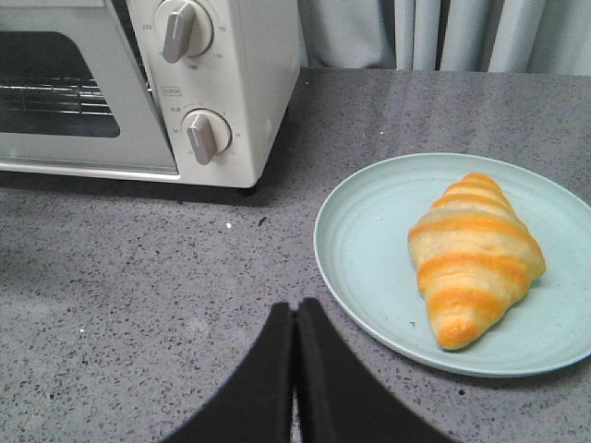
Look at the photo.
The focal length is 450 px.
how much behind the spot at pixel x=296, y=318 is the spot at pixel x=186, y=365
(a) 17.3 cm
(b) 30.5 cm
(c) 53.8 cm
(a) 17.3 cm
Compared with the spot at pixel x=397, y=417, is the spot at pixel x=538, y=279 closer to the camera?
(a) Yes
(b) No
(b) No
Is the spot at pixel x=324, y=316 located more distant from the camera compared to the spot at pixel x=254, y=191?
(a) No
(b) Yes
(a) No
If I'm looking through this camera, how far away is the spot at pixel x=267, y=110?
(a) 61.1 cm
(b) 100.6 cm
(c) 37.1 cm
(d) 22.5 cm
(c) 37.1 cm
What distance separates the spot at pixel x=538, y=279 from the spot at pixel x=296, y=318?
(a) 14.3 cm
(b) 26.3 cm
(b) 26.3 cm
